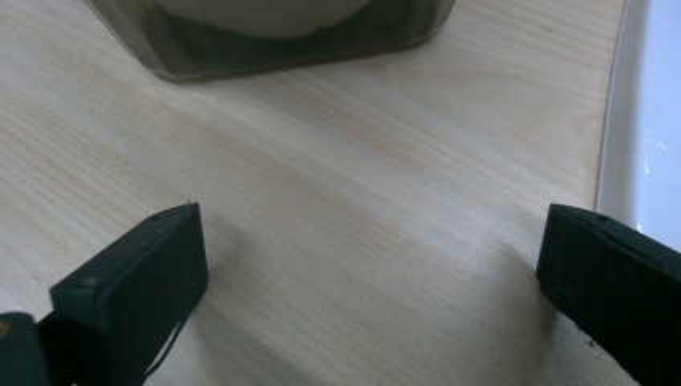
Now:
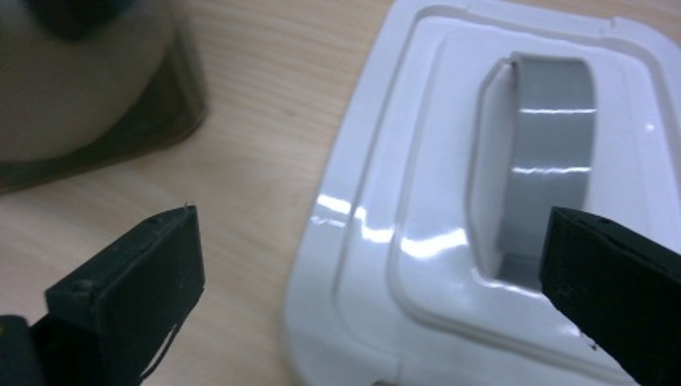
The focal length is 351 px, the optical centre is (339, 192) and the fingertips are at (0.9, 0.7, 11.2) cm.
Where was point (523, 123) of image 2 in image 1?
out of view
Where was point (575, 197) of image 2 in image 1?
out of view
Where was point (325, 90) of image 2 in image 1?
[585, 9]
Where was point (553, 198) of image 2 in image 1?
out of view
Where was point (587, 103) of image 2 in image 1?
out of view
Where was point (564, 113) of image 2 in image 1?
out of view
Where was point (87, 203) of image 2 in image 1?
[316, 100]
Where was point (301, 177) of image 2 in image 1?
[579, 103]
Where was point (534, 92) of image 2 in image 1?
out of view
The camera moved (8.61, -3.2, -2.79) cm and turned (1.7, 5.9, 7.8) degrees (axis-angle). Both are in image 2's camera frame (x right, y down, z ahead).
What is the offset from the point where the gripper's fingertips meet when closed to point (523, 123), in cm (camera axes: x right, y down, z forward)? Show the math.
Same point in image 1: out of view, so can't triangulate
Depth by eye ≈ 12.6 cm
Right of the camera = (x - centre x) * depth / focal length = (523 - 339) * 12.6 / 351 = 6.6 cm
Down from the camera = (y - centre y) * depth / focal length = (123 - 192) * 12.6 / 351 = -2.5 cm
From the fingertips = (right, down, depth) - fingertips = (6.6, -2.5, 12.6) - (0.9, 0.7, 11.2) = (5.7, -3.2, 1.4) cm
Between the fingers? no
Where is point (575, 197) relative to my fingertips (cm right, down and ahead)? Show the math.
Same point in image 1: out of view, so can't triangulate
Depth by eye ≈ 12.0 cm
Right of the camera = (x - centre x) * depth / focal length = (575 - 339) * 12.0 / 351 = 8.1 cm
Down from the camera = (y - centre y) * depth / focal length = (197 - 192) * 12.0 / 351 = 0.2 cm
From the fingertips = (right, down, depth) - fingertips = (8.1, 0.2, 12.0) - (0.9, 0.7, 11.2) = (7.2, -0.5, 0.8) cm
Between the fingers? no
